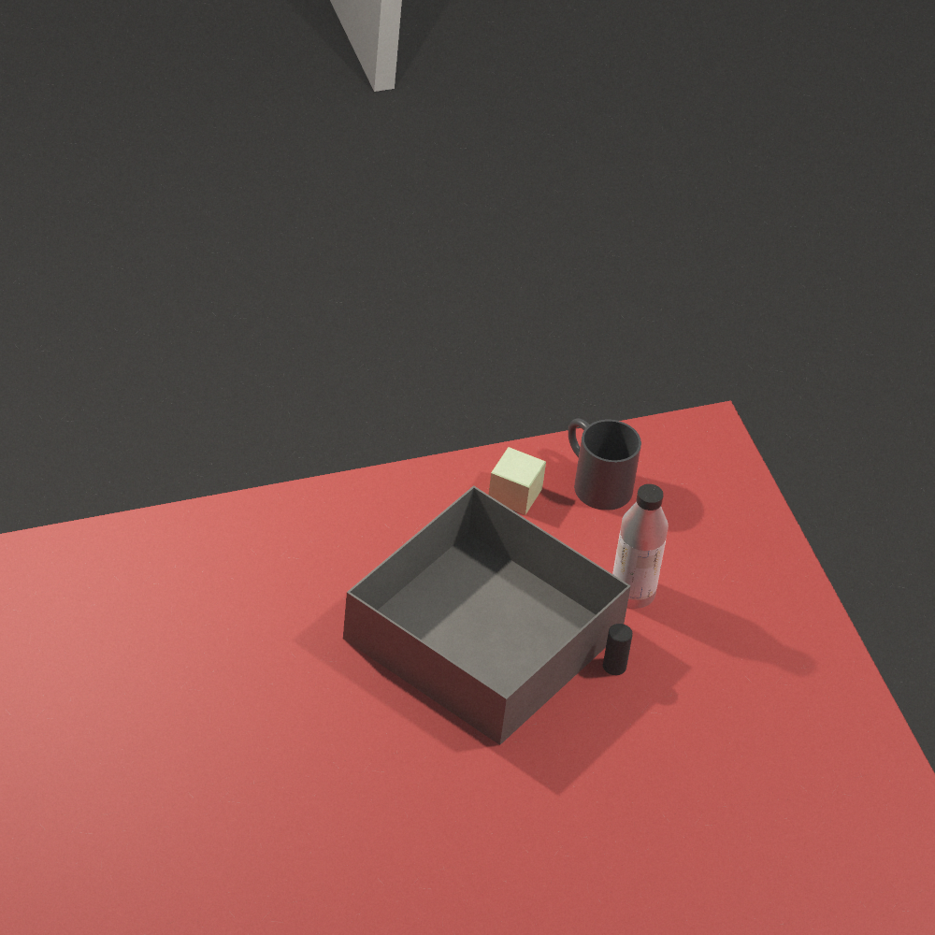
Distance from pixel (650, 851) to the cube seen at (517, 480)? 1.7 feet
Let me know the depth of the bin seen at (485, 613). 12.1 feet
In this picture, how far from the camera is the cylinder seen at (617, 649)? 11.8 feet
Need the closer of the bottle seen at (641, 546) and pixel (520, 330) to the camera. the bottle seen at (641, 546)
